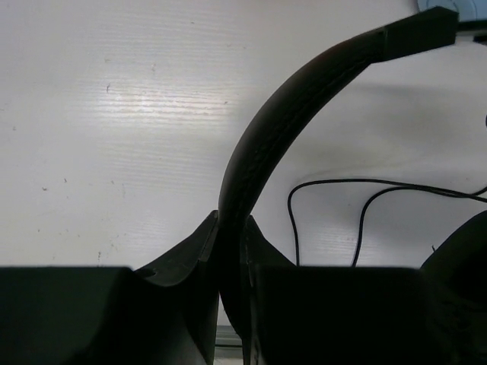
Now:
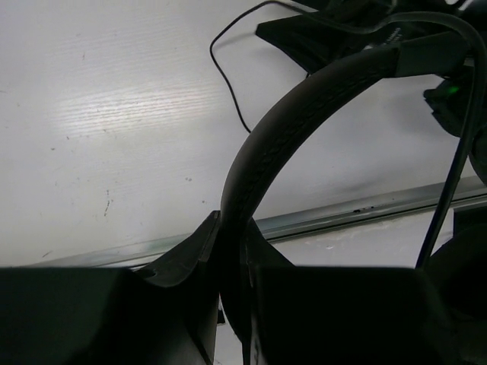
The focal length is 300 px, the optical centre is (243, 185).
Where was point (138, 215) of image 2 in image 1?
hidden
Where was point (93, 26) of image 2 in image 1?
[128, 53]
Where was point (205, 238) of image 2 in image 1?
on the gripper
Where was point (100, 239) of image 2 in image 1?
hidden
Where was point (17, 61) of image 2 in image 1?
[25, 76]
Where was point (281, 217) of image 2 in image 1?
hidden
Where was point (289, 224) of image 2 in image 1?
hidden
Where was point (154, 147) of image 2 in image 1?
[169, 216]
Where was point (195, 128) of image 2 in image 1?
hidden
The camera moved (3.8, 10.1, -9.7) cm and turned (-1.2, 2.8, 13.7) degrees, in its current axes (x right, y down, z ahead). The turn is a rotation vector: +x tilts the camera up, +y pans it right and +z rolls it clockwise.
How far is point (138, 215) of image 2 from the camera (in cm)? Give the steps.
In image 1: hidden, so can't triangulate
Estimated depth ≈ 44.5 cm
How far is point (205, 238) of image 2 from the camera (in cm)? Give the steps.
In image 1: it moves with the camera, so can't triangulate
Estimated depth ≈ 10.2 cm
